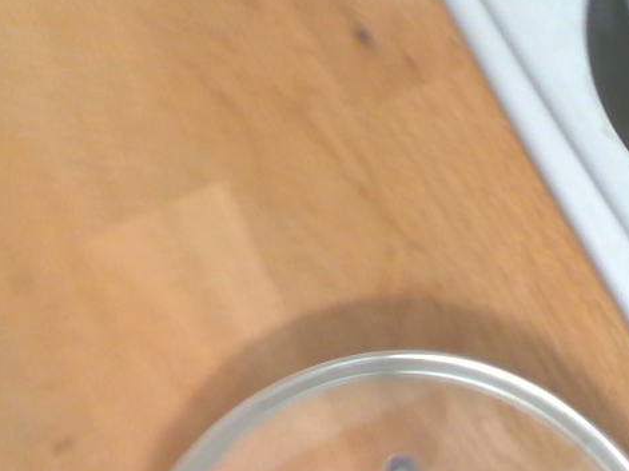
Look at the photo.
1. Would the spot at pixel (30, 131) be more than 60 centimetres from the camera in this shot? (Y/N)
N
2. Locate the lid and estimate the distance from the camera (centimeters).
(331, 468), 25.3 centimetres
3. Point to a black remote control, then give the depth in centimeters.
no black remote control visible
